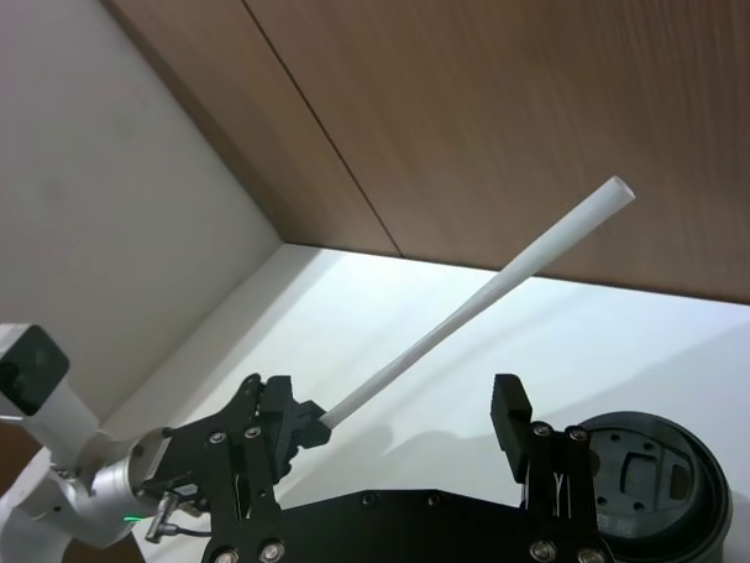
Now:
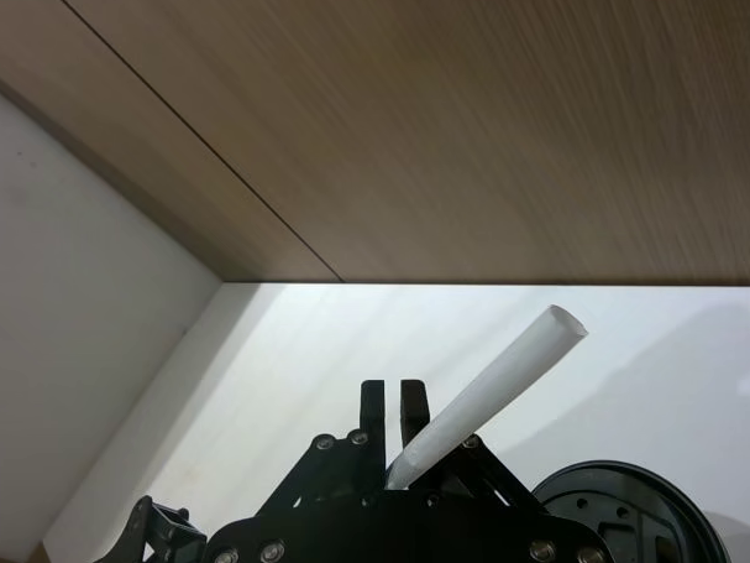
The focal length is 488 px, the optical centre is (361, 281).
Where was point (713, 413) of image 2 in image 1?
[735, 409]
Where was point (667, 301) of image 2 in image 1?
[710, 313]
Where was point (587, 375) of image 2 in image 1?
[625, 364]
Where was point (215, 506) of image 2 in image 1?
hidden
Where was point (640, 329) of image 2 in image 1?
[680, 333]
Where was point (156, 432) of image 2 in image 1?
[207, 362]
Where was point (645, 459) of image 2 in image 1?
hidden
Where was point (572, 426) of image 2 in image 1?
[604, 404]
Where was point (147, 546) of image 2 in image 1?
[258, 407]
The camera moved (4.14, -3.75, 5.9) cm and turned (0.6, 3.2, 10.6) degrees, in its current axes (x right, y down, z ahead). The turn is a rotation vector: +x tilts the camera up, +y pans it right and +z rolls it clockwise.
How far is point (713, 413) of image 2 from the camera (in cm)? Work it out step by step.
In image 1: (735, 409)
Lens distortion: small
Corrected for the turn = (735, 409) rotated by (-0.6, -3.2, -10.6) degrees = (711, 343)
Disparity in y = 343 - 413 = -70 px
Pixels from centre = 343 - 281 = 62 px
Depth = (focal length * move down - pixels from centre * move ahead) / disparity = (488 * (-3.75) - 62 * 5.9) / (-70) = (-1830 - 365.8) / (-70) = -2195.8 / (-70) = 31.4 cm
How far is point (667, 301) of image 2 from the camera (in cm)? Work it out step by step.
In image 1: (710, 313)
Lens distortion: small
Corrected for the turn = (710, 313) rotated by (-0.6, -3.2, -10.6) degrees = (671, 257)
Disparity in y = 257 - 301 = -44 px
Pixels from centre = 257 - 281 = -24 px
Depth = (focal length * move down - pixels from centre * move ahead) / disparity = (488 * (-3.75) - (-24) * 5.9) / (-44) = (-1830 - (-141.6)) / (-44) = -1688.4 / (-44) = 38.4 cm
